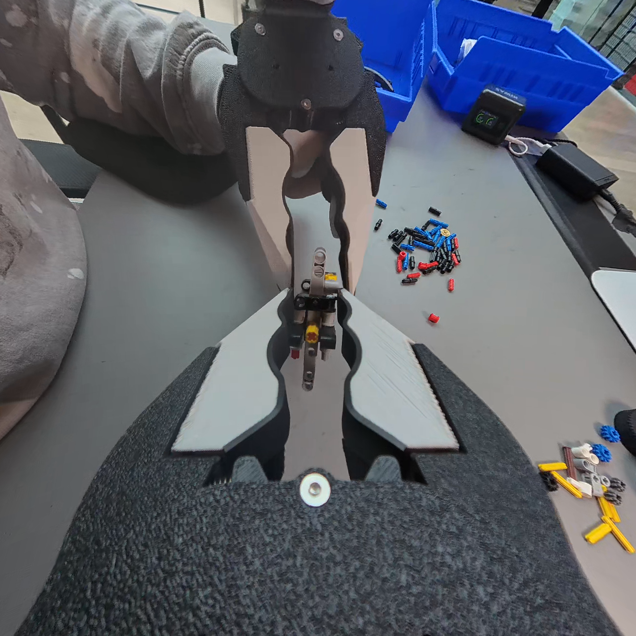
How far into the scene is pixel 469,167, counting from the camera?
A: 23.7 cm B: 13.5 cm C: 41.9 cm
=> C: 41.9 cm
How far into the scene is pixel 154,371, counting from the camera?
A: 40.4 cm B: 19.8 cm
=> B: 19.8 cm
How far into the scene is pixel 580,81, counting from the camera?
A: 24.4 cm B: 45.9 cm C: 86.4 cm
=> B: 45.9 cm
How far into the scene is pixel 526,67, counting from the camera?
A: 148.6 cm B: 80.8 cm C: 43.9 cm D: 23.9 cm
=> C: 43.9 cm
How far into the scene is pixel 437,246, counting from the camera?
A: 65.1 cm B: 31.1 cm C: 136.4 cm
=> B: 31.1 cm
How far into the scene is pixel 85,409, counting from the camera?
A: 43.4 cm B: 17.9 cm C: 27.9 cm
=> B: 17.9 cm
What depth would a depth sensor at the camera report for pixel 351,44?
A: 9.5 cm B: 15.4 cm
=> B: 15.4 cm
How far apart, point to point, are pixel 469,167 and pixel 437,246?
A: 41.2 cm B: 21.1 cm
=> B: 21.1 cm
